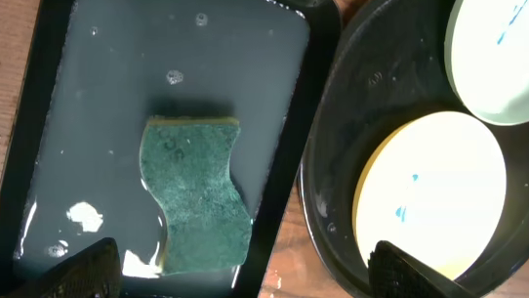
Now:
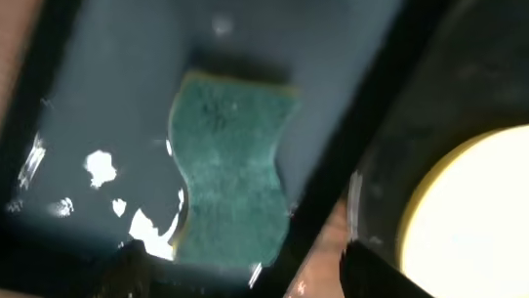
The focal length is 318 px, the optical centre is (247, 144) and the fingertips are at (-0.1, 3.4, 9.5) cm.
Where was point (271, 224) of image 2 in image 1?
[238, 230]
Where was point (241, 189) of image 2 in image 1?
[207, 205]
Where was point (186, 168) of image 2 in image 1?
[159, 195]
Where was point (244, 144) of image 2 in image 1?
[202, 168]
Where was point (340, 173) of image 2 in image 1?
[286, 178]
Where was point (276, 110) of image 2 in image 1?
[223, 138]
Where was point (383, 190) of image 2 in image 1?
[330, 184]
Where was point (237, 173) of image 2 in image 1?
[201, 193]
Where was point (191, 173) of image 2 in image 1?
[164, 199]
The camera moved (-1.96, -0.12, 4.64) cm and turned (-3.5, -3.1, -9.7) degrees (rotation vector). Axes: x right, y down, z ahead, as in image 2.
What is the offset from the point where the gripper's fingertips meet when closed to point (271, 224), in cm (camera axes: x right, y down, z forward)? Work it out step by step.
Same point in image 1: (238, 230)
Lens distortion: small
Corrected for the turn = (238, 230) rotated by (3.5, 3.1, 9.7) degrees = (243, 208)
Disparity in x = 243 - 271 = -28 px
Pixels from centre = 243 - 247 = -4 px
Depth = (focal length * move right - pixels from centre * move ahead) / disparity = (318 * (-1.96) - (-4) * 4.64) / (-28) = (-623.28 - (-18.56)) / (-28) = -604.72 / (-28) = 21.6 cm
Right of the camera = (x - centre x) * depth / focal length = (271 - 247) * 21.6 / 318 = 1.6 cm
Down from the camera = (y - centre y) * depth / focal length = (224 - 144) * 21.6 / 318 = 5.4 cm
From the fingertips = (right, down, depth) - fingertips = (1.6, 5.4, 21.6) - (-0.1, 3.4, 9.5) = (1.7, 2.0, 12.1) cm
Between the fingers? no
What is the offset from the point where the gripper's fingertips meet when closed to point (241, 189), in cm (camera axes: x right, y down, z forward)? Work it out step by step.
Same point in image 1: (207, 205)
Lens distortion: small
Corrected for the turn = (207, 205) rotated by (3.5, 3.1, 9.7) degrees = (217, 179)
Disparity in x = 217 - 241 = -24 px
Pixels from centre = 217 - 247 = -30 px
Depth = (focal length * move right - pixels from centre * move ahead) / disparity = (318 * (-1.96) - (-30) * 4.64) / (-24) = (-623.28 - (-139.2)) / (-24) = -484.08 / (-24) = 20.2 cm
Right of the camera = (x - centre x) * depth / focal length = (241 - 247) * 20.2 / 318 = -0.4 cm
Down from the camera = (y - centre y) * depth / focal length = (189 - 144) * 20.2 / 318 = 2.9 cm
From the fingertips = (right, down, depth) - fingertips = (-0.4, 2.9, 20.2) - (-0.1, 3.4, 9.5) = (-0.3, -0.5, 10.7) cm
Between the fingers? no
